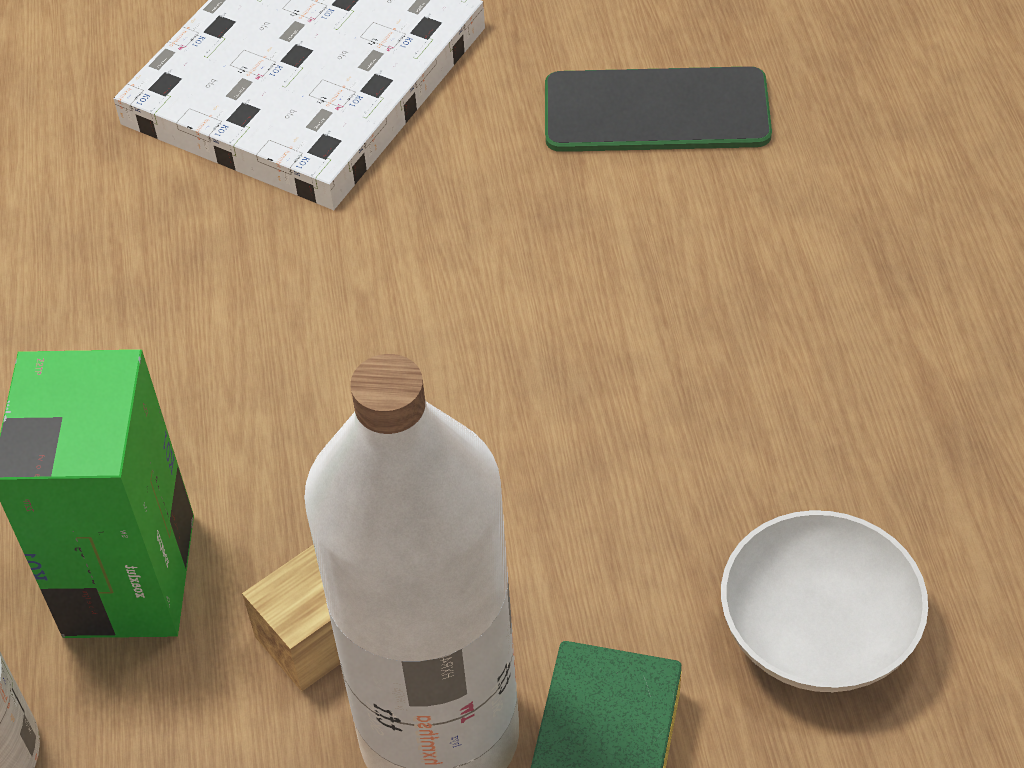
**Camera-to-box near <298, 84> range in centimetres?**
129cm

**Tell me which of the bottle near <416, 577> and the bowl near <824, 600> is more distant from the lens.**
The bowl

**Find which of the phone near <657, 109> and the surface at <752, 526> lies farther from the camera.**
The phone near <657, 109>

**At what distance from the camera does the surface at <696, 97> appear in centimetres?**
130cm

